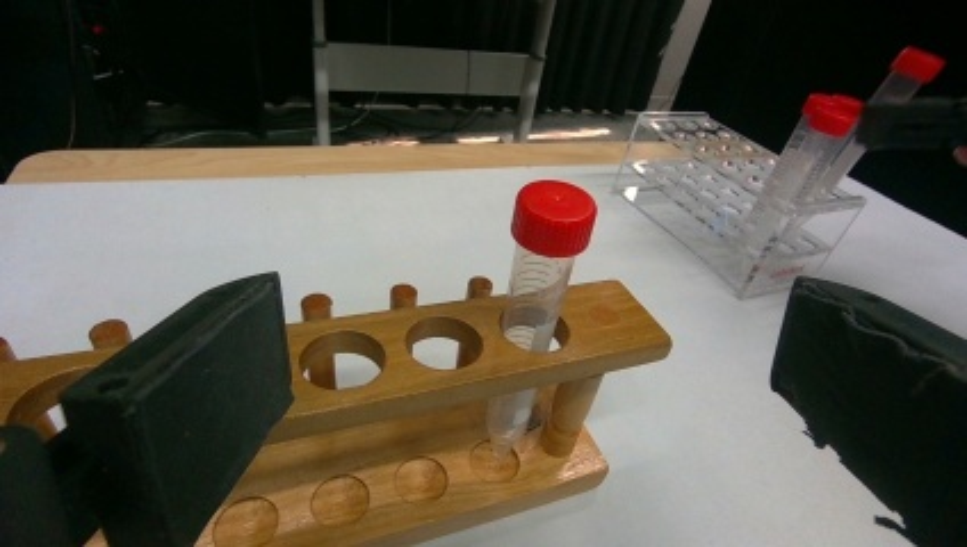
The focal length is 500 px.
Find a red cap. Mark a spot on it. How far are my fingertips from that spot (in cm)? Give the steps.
Where the fingertips would meet: pixel (525, 307), depth ≈ 11.4 cm
Red cap: pixel (555, 210), depth ≈ 12.2 cm
Forward = object depth - fingertip depth = 12.2 - 11.4 = 0.8 cm
Right of the fingertips ≈ 0.8 cm
Down from the fingertips ≈ -2.3 cm
Total distance = √(forward² + right² + down²) = √(0.8² + 0.8² + (-2.3)²) = 2.6 cm
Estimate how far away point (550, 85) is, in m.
2.343
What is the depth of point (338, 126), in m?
1.915
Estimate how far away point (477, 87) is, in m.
1.780
